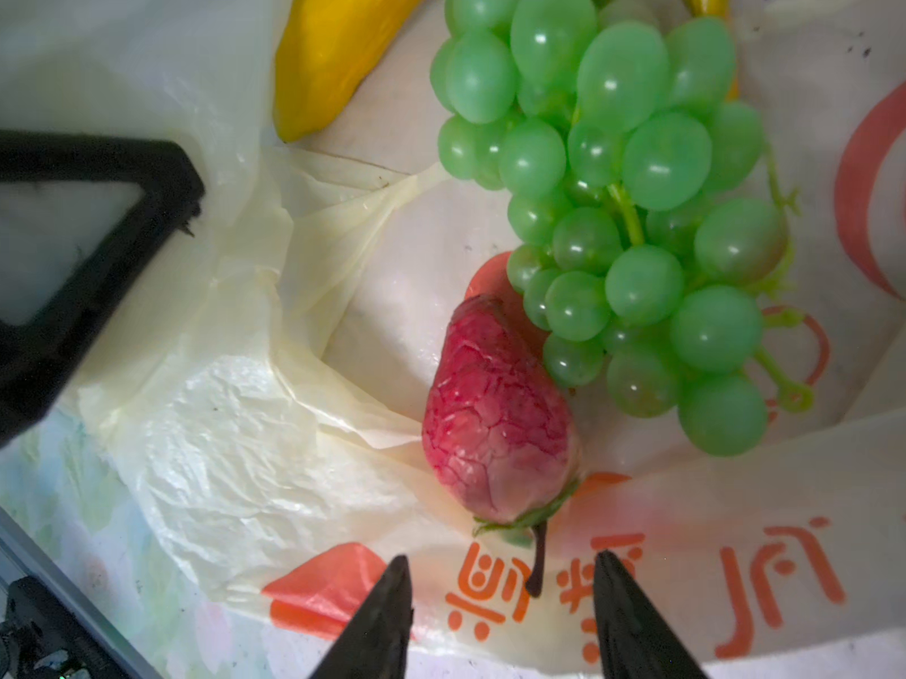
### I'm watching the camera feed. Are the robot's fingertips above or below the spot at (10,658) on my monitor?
Above

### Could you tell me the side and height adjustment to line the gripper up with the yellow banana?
Left: 6.9 cm / up: 11.5 cm

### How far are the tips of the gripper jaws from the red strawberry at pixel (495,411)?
3.7 cm

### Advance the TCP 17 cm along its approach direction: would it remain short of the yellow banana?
No

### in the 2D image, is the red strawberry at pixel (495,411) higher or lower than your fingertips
Higher

